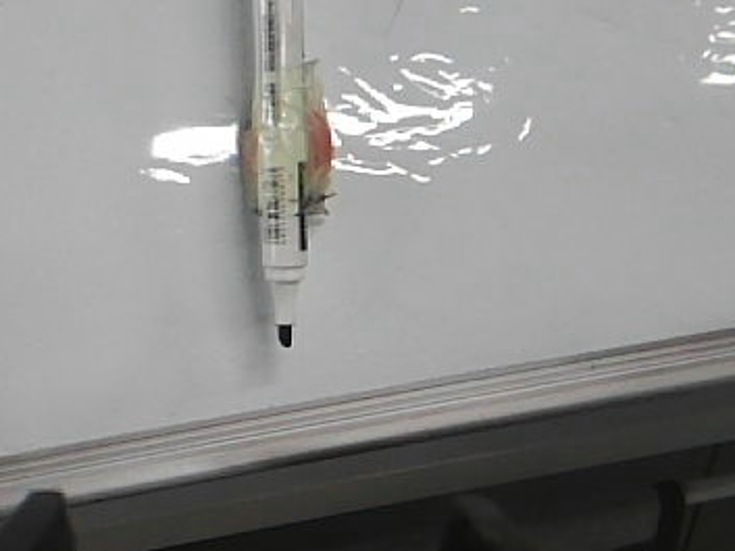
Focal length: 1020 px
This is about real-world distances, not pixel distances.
Tell me the distance between the spot at pixel column 386, row 7 and the spot at pixel column 9, row 308. A rough figure will do. I get 158mm.
From the camera, how far is the spot at pixel column 386, row 7? A rough figure will do. I'd say 343mm.
Checking: how far is the spot at pixel column 113, row 337 from the spot at pixel column 128, row 348? A rough figure will do. Straight line: 6mm.
Need depth of the spot at pixel column 113, row 337 from the camera. A rough figure will do. Looks like 325mm.
How far into the scene is the spot at pixel column 298, row 229, counting from the camera? A rough figure will do. Looks like 315mm.
From this vantage point, how far off is the spot at pixel column 128, row 348? A rough figure will do. Depth: 326mm.
Camera-to-spot at pixel column 9, row 308 range? A rough figure will do. 316mm or so.
